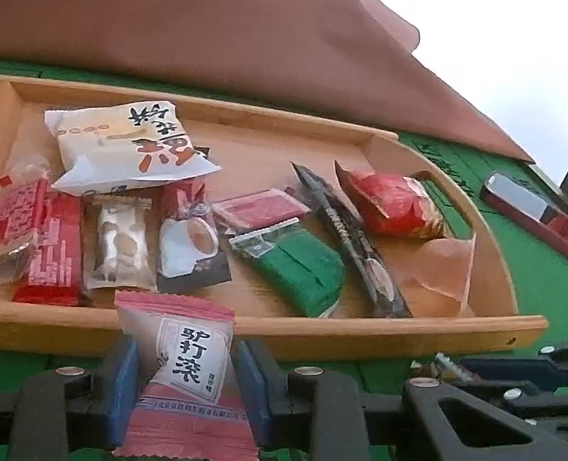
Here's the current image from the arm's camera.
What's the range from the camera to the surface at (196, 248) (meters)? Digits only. 0.273
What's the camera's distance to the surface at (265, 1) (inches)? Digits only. 22.4
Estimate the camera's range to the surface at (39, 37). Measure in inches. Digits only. 17.6
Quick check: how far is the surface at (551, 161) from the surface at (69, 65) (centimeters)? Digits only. 139.1
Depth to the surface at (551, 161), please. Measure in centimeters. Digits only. 142.3
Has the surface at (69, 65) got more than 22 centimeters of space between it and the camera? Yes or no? Yes
